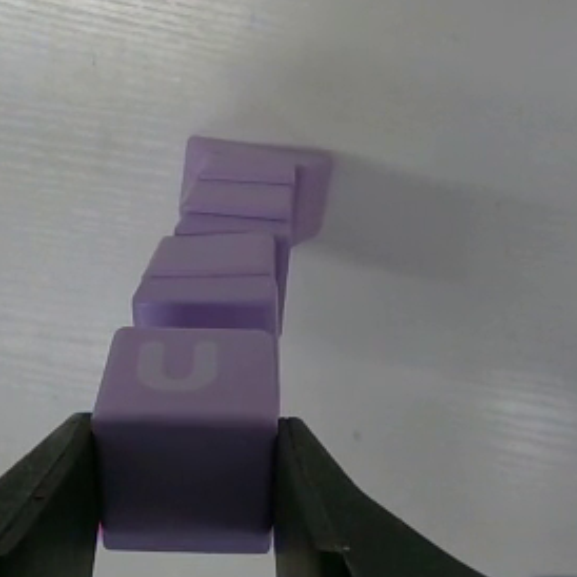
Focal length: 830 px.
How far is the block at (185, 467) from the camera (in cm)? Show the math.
Real size ≈ 4.0 cm
Edges: (185, 329), (185, 550)
Apparent size = 550 − 329 = 221 px
Depth = focal length × real size ÷ apparent size = 830 × 4.0 ÷ 221 = 15.0 cm
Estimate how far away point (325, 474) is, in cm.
11.2
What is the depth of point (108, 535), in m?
0.142
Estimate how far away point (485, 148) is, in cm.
29.3
